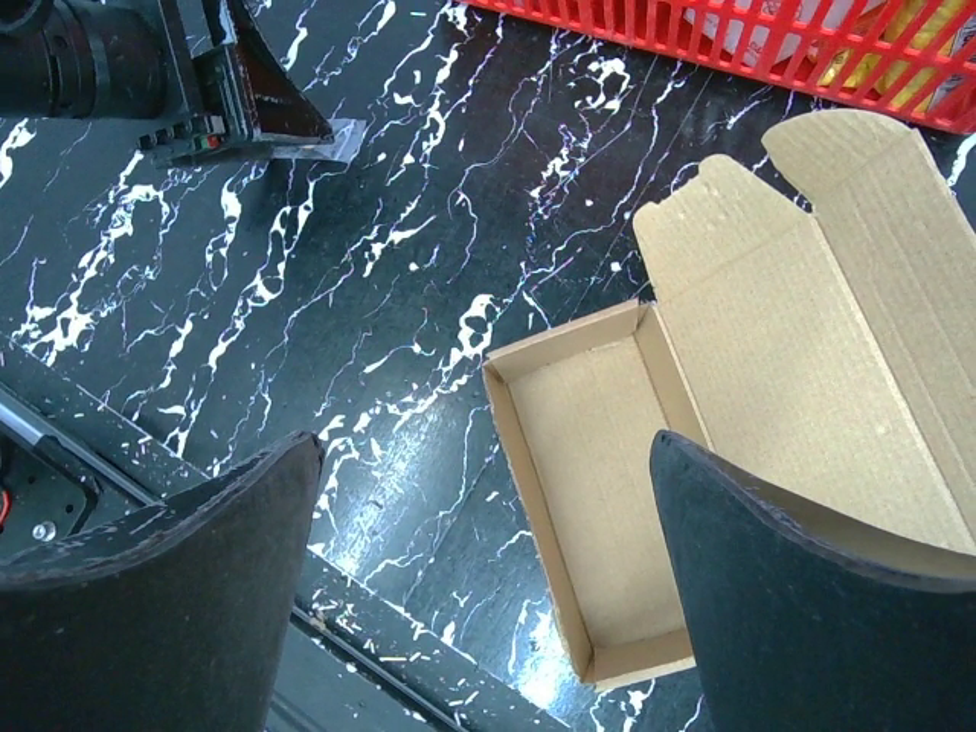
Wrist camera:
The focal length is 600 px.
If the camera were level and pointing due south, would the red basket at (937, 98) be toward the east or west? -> West
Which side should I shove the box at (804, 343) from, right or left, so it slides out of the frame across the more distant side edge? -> Right
